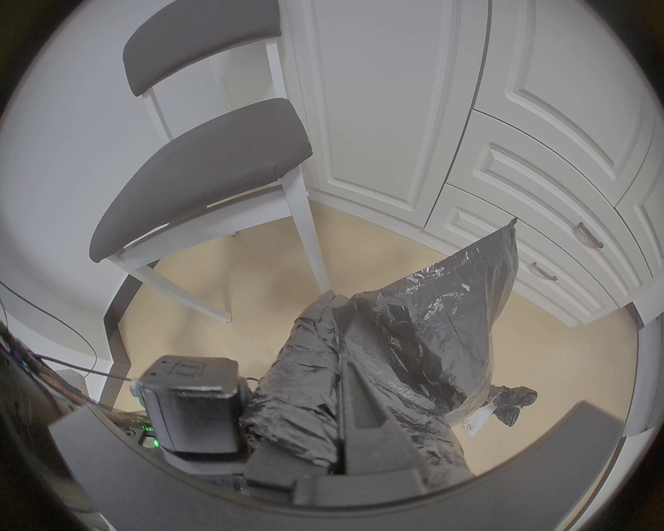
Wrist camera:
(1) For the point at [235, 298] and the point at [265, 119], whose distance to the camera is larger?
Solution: the point at [235, 298]
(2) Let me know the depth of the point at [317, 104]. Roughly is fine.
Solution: ~37cm
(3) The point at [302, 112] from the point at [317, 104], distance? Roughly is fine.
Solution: ~6cm
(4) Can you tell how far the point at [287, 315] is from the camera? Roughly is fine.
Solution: ~52cm
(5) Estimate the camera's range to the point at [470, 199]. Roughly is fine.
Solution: ~36cm
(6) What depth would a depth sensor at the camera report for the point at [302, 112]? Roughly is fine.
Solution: ~41cm
